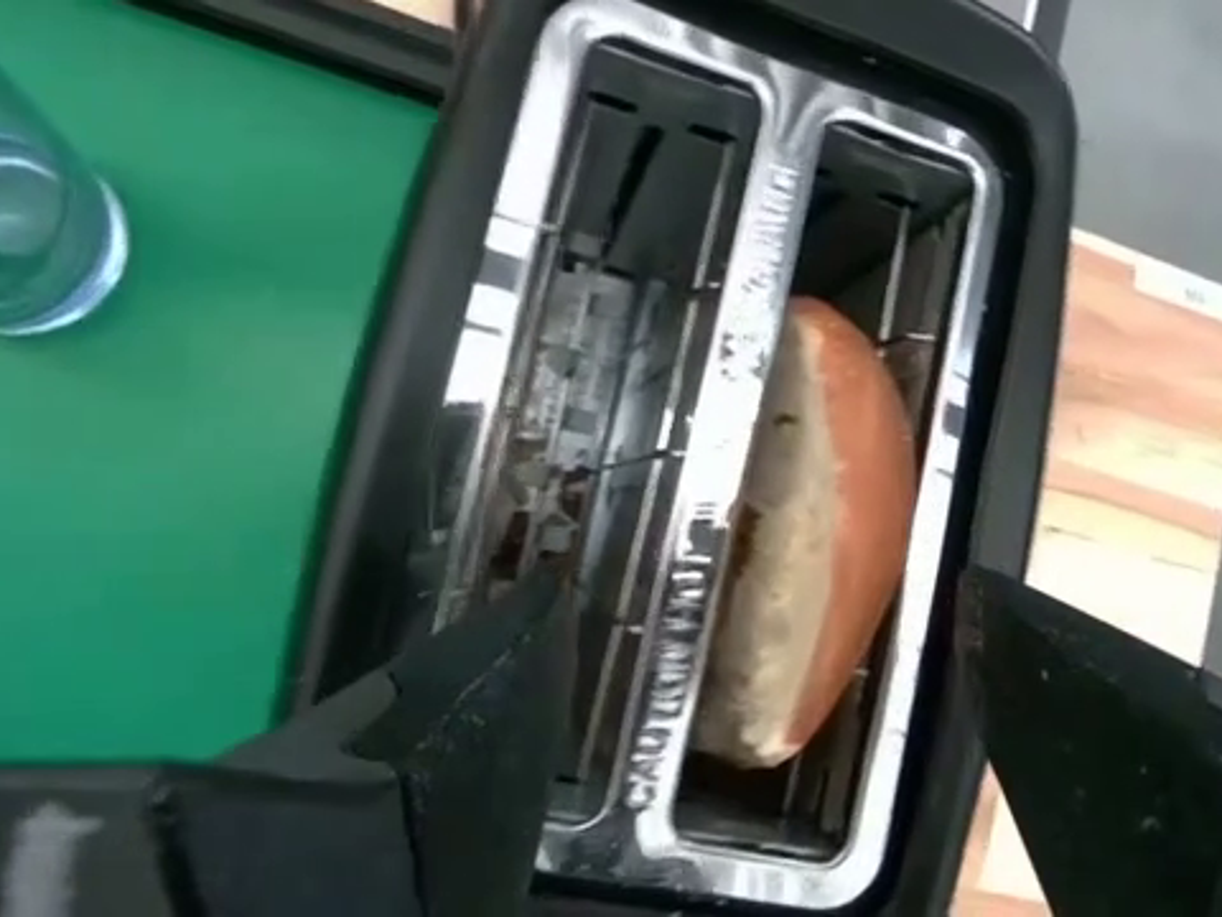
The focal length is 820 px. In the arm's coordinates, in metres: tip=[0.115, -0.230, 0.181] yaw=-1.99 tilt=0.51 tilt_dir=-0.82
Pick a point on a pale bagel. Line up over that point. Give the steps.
Pale bagel: at (828, 520)
Going straight down, the gripper lands at: (710, 588)
Offset right in the image: about 0.021 m
Offset up in the image: about 0.012 m
Image right, in the arm's axes = (cos(yaw), sin(yaw)) = (cos(-1.99), sin(-1.99)) = (-0.407, -0.913)
Image up, in the arm's axes = (-sin(yaw), cos(yaw)) = (0.913, -0.407)
Move = offset right * image right + offset up * image up = 0.021 * (-0.407, -0.913) + 0.012 * (0.913, -0.407) = (0.002, -0.024) m
Target = tip + move = (0.115, -0.230) + (0.002, -0.024) = (0.117, -0.254) m
Distance to move = sqrt(0.002^2 + (-0.024)^2) = 0.024 m
Lined up before the move (within 0.02 m)? 0.024 >= 0.02, so no
